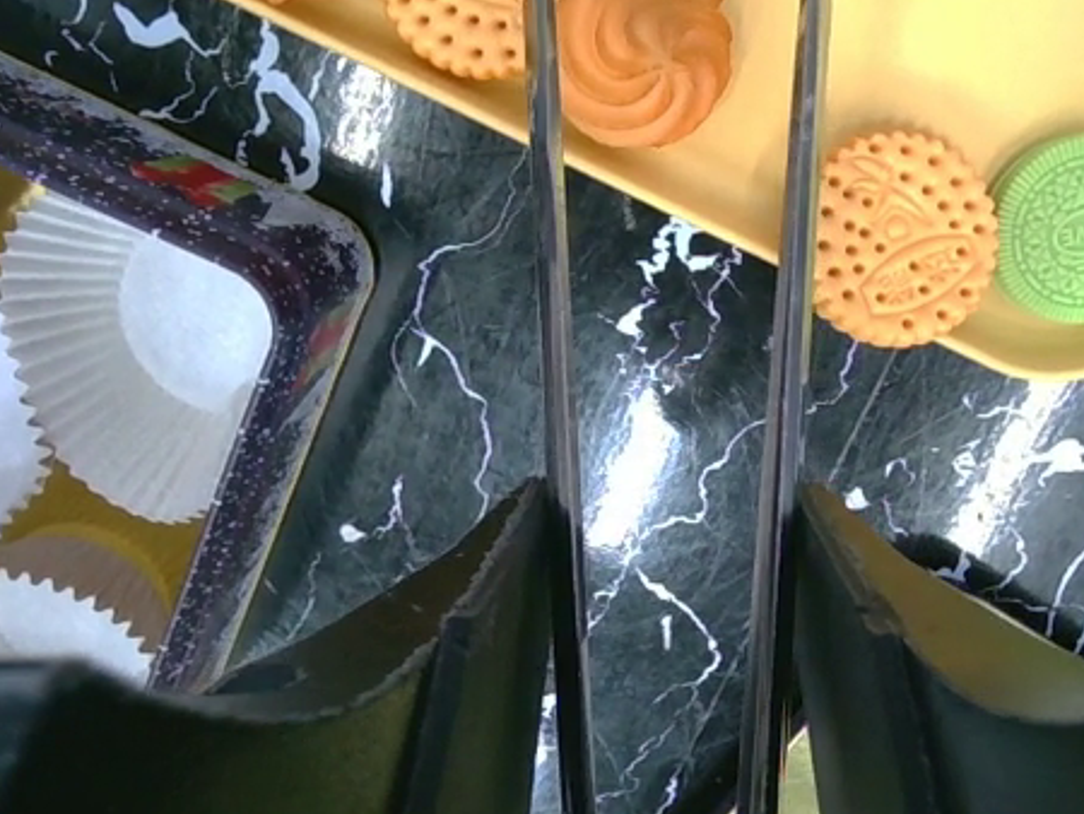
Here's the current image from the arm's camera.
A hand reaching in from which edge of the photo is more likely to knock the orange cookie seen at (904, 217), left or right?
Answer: right
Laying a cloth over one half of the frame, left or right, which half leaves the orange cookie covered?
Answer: right
